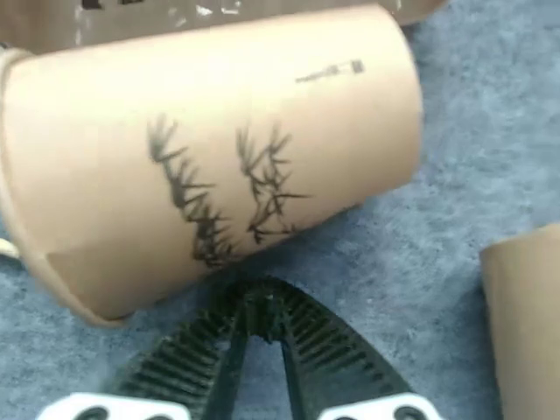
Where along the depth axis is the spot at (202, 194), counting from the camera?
About 0.081 metres
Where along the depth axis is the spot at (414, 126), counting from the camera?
About 0.088 metres
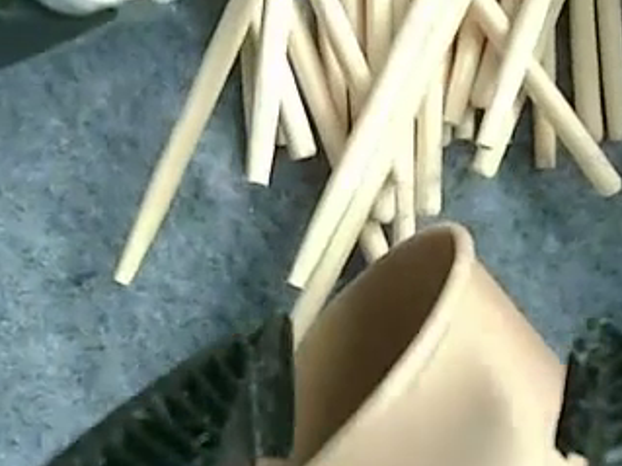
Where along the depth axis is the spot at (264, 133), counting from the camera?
About 0.157 metres
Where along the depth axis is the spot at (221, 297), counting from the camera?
About 0.195 metres
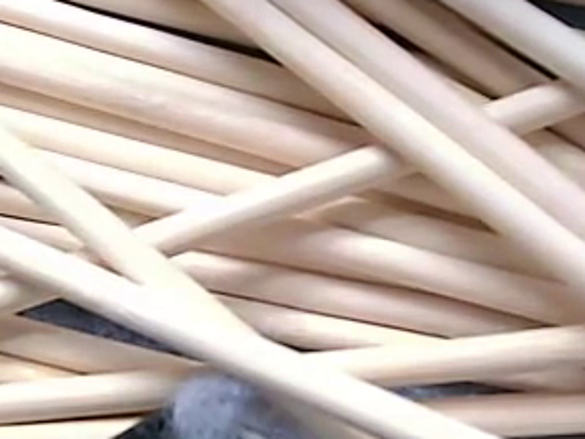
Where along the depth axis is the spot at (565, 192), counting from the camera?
About 0.116 metres
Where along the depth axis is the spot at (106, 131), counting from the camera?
About 0.139 metres
